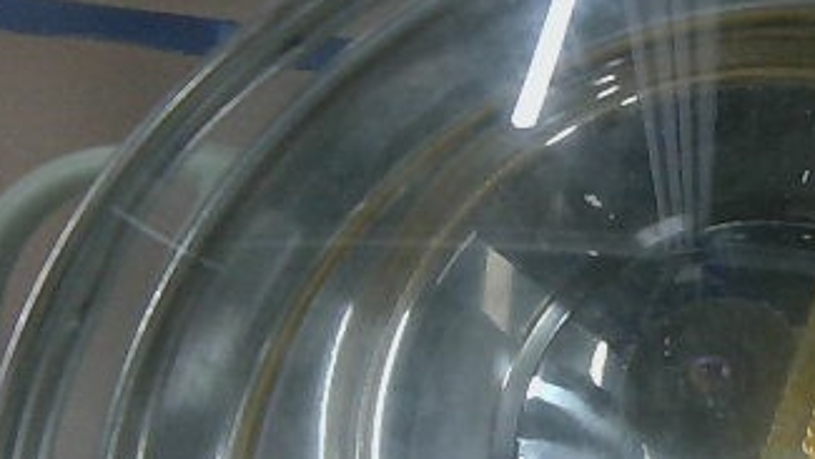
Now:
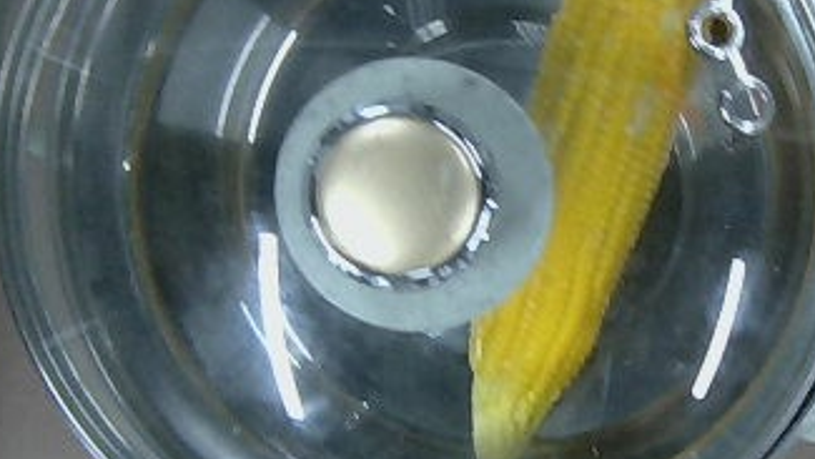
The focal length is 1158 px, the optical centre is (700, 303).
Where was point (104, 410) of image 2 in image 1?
out of view
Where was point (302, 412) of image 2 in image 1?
out of view
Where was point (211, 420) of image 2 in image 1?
out of view
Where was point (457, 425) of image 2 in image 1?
out of view
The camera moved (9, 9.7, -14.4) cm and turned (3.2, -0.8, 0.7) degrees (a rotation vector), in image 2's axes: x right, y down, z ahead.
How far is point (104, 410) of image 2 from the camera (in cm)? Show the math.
In image 1: out of view, so can't triangulate
Depth: about 33.7 cm
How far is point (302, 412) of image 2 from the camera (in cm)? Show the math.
In image 1: out of view, so can't triangulate
Depth: about 38.5 cm
